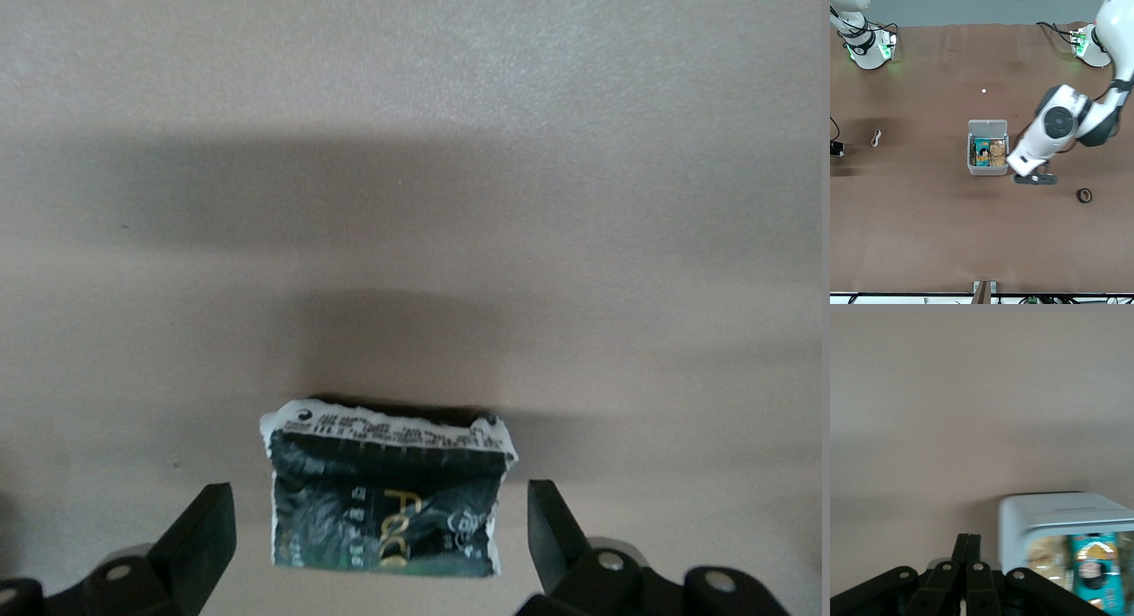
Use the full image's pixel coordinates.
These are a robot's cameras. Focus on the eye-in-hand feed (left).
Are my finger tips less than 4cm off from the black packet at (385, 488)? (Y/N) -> Y.
